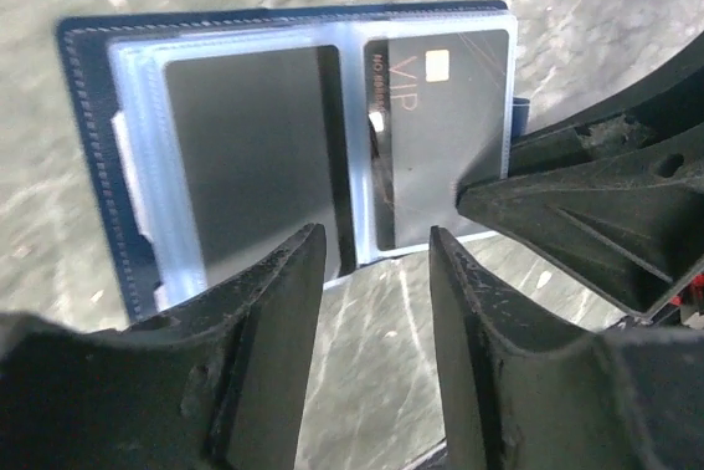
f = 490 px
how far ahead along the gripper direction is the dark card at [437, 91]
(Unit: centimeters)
5.7 centimetres
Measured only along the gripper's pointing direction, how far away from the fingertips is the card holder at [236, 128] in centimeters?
2.4 centimetres
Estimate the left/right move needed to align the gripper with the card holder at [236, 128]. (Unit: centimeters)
Left: 5.0 centimetres
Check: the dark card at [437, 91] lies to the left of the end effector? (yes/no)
No
